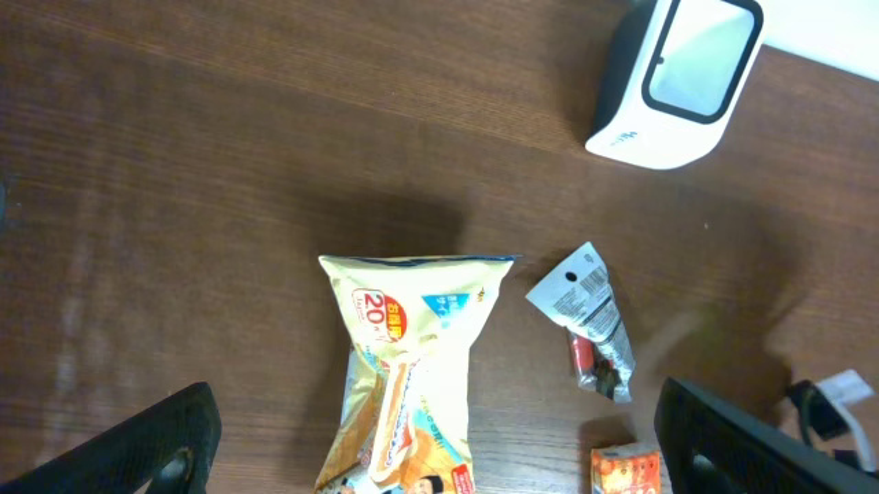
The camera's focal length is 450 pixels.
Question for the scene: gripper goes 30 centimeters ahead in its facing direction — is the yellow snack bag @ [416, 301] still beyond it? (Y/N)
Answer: N
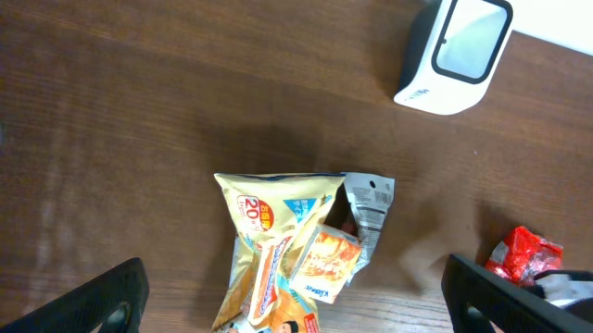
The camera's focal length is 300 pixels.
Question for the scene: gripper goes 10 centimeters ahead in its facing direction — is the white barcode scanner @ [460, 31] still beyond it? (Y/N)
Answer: Y
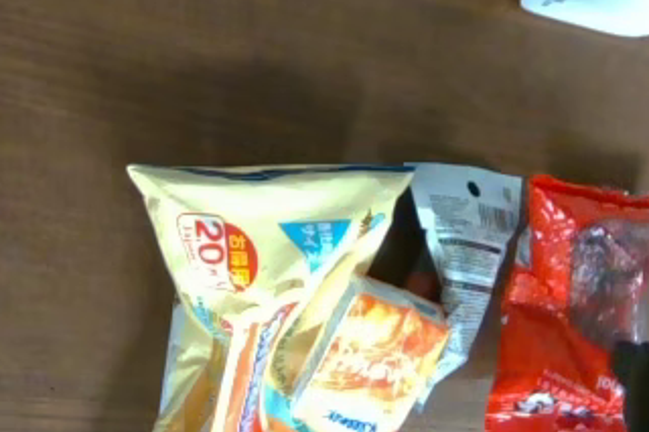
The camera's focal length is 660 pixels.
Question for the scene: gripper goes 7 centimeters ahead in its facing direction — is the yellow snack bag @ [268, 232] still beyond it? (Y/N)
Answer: Y
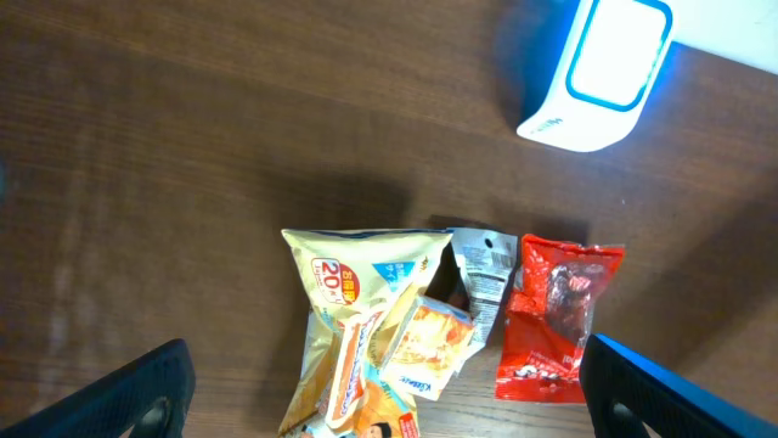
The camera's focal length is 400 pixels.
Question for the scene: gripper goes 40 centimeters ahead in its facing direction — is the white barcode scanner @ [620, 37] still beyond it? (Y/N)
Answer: N
